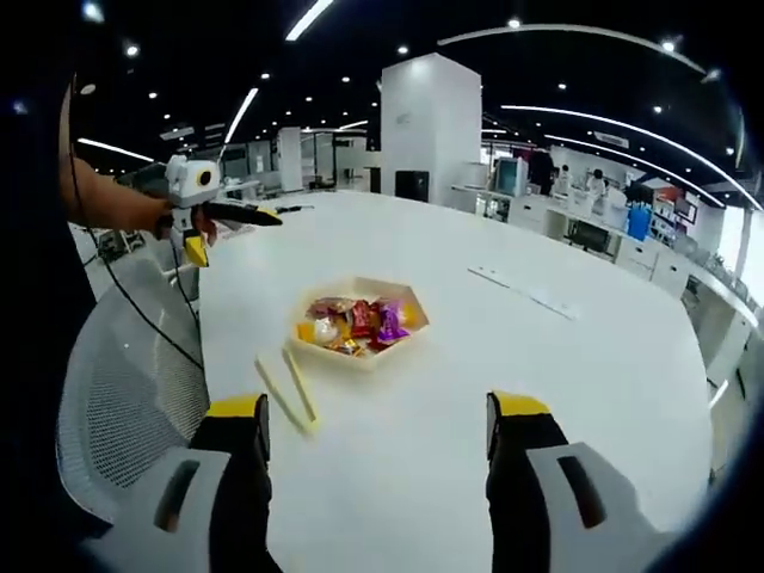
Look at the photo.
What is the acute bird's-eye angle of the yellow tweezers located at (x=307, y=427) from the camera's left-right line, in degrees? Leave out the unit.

50

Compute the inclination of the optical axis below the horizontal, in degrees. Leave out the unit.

29

